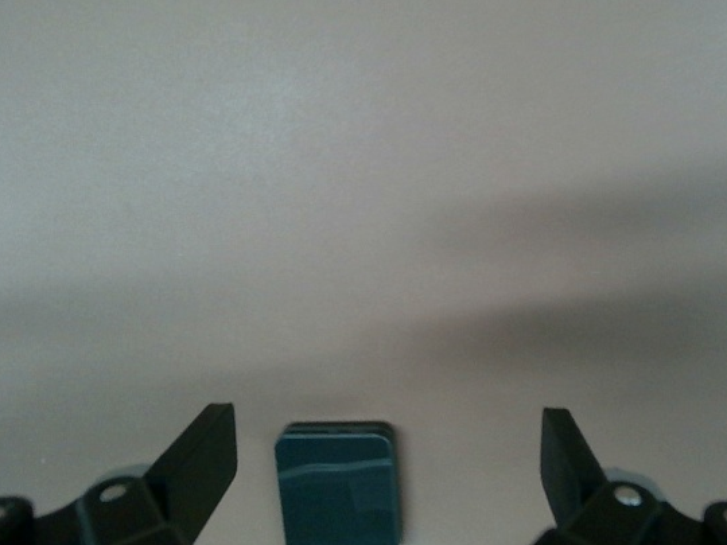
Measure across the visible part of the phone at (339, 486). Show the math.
Actual size ≈ 7.4 cm
Endpoints: (279, 488), (399, 486)
Size in the image = √((399 − 279)² + (488 − 486)²) = 120 px
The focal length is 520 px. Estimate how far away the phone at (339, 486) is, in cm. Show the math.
Depth = focal length × actual size ÷ size in the image = 520 × 7.4 ÷ 120 = 32.1 cm
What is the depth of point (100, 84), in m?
0.30
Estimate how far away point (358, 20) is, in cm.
29.0
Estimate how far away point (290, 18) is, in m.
0.29
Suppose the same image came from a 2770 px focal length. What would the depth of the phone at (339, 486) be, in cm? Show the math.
Depth = focal length × actual size ÷ size in the image = 2770 × 7.4 ÷ 120 = 170.8 cm
